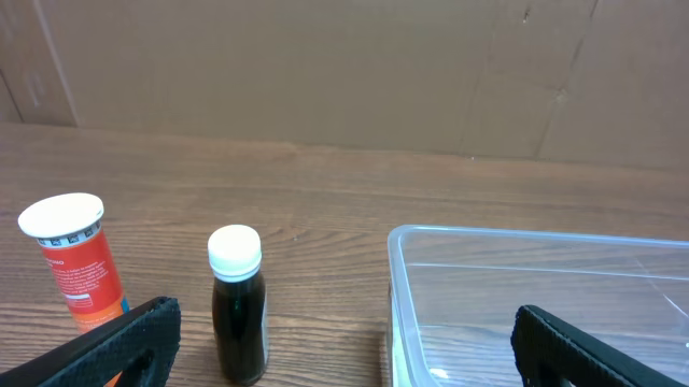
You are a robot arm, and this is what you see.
camera-nearest of the white ribbed cap at (x=235, y=240) and the container at (x=608, y=281):
The white ribbed cap.
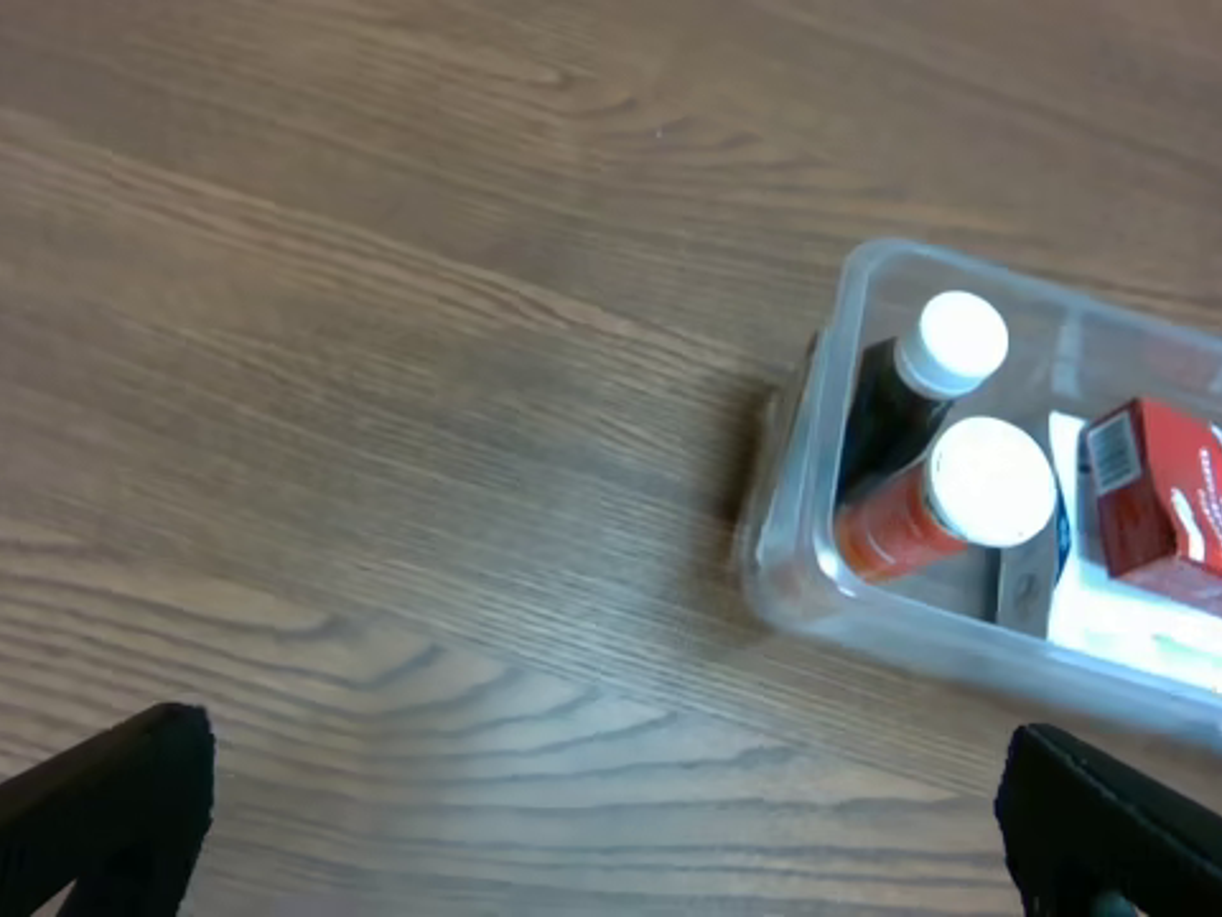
camera-nearest of the white ribbed cap at (x=953, y=345) and the container at (x=1095, y=355):
The white ribbed cap.
